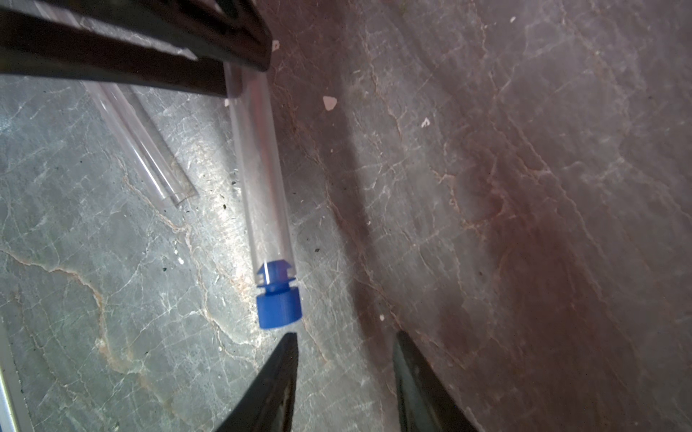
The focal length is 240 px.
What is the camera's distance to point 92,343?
149mm

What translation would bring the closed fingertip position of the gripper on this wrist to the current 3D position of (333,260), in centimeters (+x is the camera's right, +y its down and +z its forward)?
(-0.6, -2.4, 5.2)

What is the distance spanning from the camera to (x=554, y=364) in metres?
0.14

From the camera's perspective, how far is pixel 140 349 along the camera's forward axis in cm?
14.8

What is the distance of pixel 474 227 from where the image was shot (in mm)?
147

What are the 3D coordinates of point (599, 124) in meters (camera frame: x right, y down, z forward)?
(0.156, -0.051, 0.146)

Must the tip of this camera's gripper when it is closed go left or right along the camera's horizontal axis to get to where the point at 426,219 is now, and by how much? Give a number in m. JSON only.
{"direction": "right", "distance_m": 0.050}

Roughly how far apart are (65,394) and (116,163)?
0.14m

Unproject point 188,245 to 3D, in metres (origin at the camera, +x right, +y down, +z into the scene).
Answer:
(-0.095, 0.018, 0.149)

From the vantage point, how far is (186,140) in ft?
0.49

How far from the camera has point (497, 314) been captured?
14.5cm

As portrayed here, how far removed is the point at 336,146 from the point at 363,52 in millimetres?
57

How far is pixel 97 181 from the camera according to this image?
151 mm

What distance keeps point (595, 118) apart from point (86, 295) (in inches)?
12.92

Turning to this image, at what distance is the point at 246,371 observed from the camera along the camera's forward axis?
0.15 meters

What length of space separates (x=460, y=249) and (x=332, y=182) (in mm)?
87

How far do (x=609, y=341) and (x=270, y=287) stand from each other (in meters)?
0.20

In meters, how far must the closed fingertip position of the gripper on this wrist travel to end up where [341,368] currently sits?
0.06

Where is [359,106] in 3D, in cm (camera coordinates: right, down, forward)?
(1.1, -6.2, 14.9)

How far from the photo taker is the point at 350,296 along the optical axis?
147 mm

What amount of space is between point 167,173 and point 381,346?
16.4cm

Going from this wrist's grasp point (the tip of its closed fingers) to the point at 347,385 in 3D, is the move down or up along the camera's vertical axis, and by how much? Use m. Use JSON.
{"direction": "down", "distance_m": 0.046}
